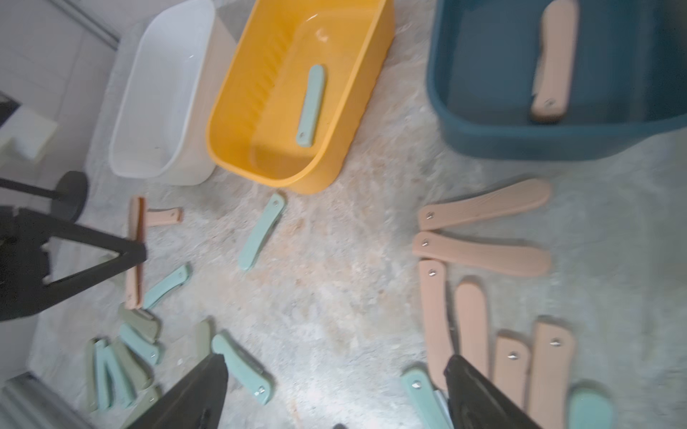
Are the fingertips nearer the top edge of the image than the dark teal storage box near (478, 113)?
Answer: No
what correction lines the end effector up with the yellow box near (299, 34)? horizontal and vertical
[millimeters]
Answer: Left by 51 millimetres / up by 160 millimetres
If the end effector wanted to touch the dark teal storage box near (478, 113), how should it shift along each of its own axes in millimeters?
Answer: Right by 135 millimetres / up by 75 millimetres / forward by 187 millimetres
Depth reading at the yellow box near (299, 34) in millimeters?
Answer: 332 millimetres
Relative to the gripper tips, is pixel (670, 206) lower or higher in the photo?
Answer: Higher
